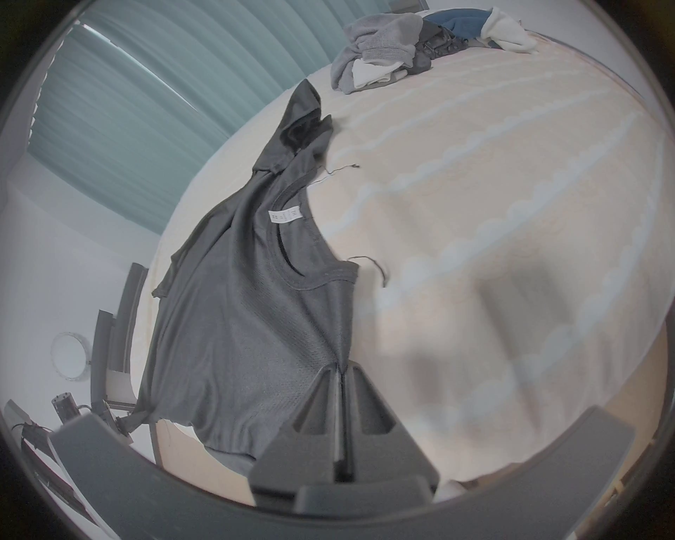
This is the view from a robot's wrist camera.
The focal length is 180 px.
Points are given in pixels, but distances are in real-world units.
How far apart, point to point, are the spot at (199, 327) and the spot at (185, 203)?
approx. 0.890 m
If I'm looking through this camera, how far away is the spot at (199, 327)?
approx. 0.188 m
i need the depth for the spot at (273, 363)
approx. 0.118 m
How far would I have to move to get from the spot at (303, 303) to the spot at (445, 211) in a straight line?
approx. 0.116 m
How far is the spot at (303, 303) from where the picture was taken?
approx. 0.128 m
